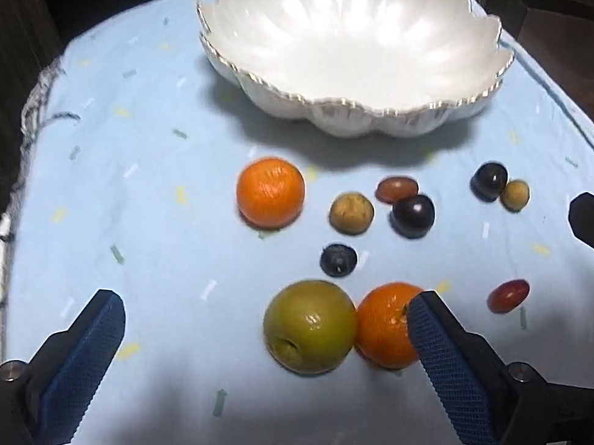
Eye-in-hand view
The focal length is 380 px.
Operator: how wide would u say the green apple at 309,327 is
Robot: ~0.046 m
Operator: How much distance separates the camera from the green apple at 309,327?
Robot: ~0.164 m
